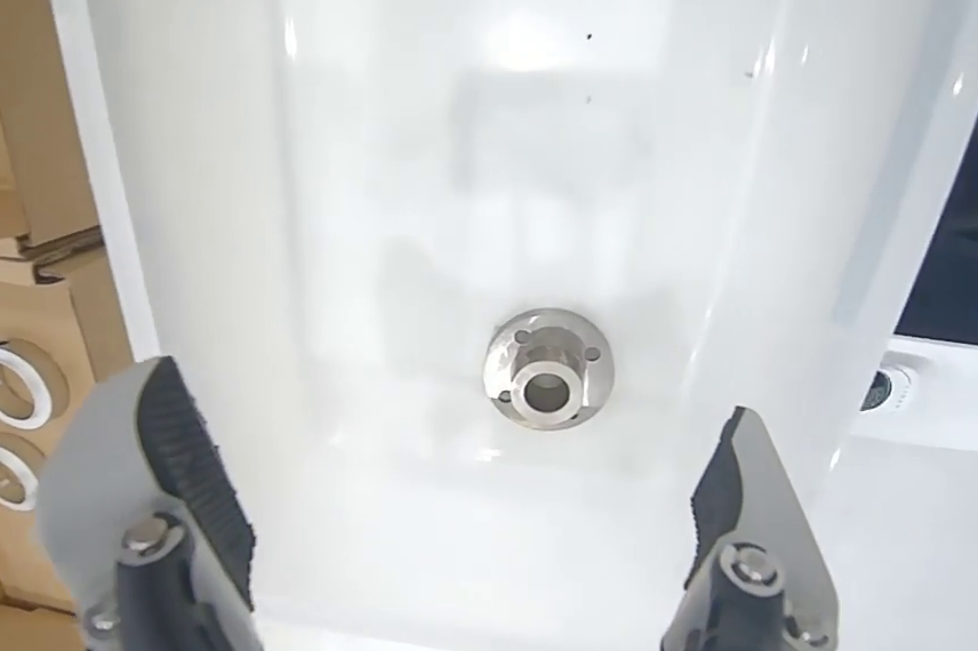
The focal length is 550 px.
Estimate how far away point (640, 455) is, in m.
0.257
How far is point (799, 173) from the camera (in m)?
0.190
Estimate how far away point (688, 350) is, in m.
0.229
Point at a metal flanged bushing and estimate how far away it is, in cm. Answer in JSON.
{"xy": [546, 366], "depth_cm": 21.6}
